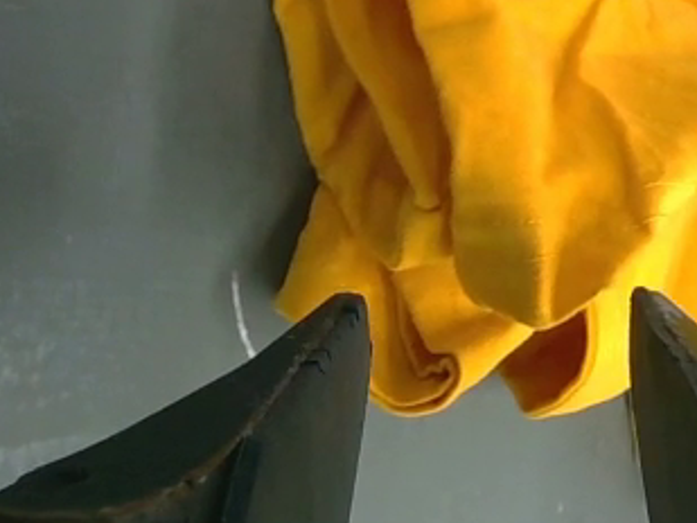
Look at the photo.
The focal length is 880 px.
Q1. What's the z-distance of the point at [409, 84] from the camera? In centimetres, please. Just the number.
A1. 18.1

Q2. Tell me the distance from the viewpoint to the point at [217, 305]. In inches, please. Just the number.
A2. 8.0

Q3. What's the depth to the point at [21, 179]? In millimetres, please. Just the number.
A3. 166

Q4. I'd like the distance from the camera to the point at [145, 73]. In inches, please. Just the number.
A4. 7.1

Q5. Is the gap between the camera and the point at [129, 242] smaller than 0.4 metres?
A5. yes

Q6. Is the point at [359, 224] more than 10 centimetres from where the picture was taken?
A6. yes

